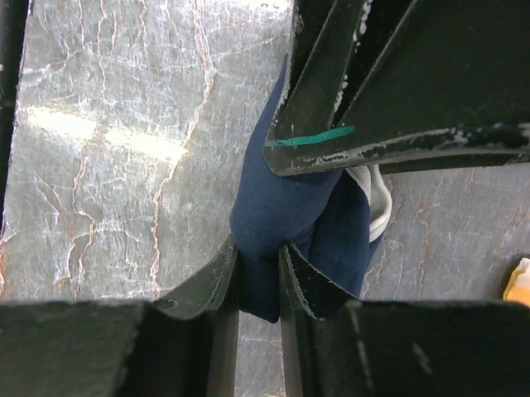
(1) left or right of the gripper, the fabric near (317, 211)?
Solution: Right.
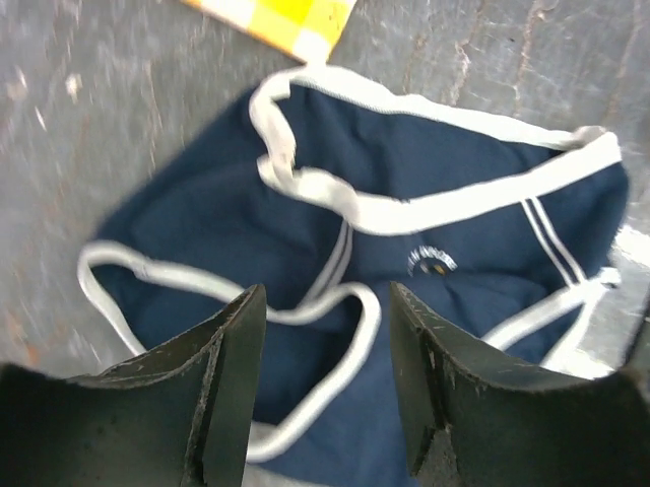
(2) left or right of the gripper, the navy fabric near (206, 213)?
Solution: Left.
